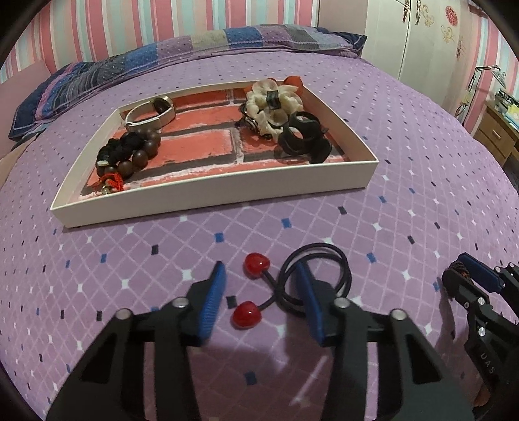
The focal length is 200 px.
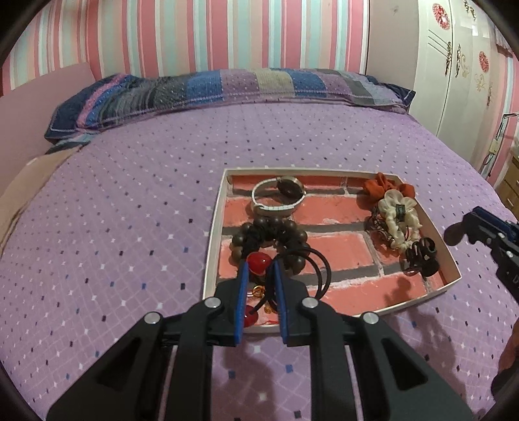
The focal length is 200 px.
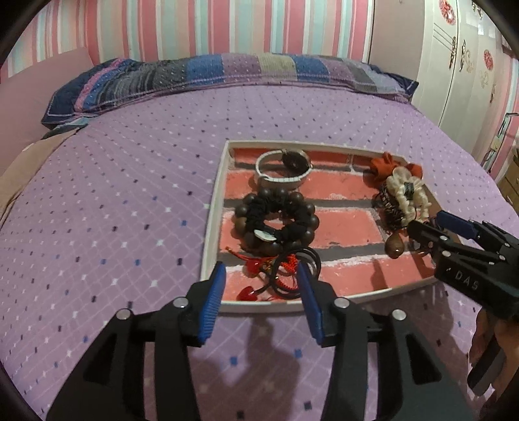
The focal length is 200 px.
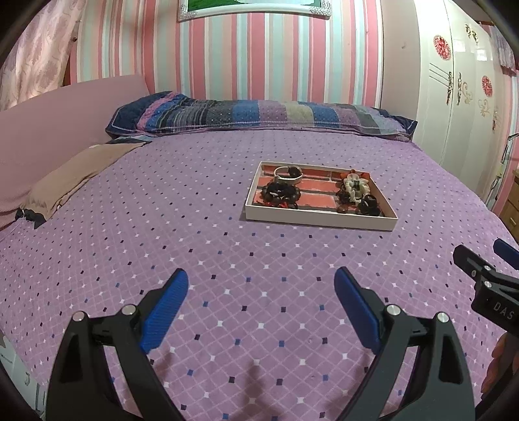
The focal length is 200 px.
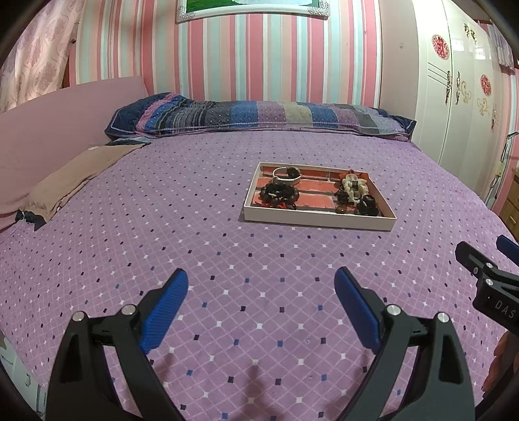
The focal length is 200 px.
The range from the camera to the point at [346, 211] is 0.444m.
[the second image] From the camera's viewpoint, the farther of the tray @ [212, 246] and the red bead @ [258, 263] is the tray.
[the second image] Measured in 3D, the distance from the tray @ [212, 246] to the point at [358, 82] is 1.266m.
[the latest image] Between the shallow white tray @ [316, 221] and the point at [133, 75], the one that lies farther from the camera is the point at [133, 75].
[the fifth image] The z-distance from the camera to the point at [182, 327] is 0.220m.
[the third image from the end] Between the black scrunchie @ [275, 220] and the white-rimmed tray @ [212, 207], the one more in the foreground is the white-rimmed tray.
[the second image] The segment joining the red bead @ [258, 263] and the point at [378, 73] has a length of 1.725m.
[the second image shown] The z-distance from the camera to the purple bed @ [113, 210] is 0.304m.
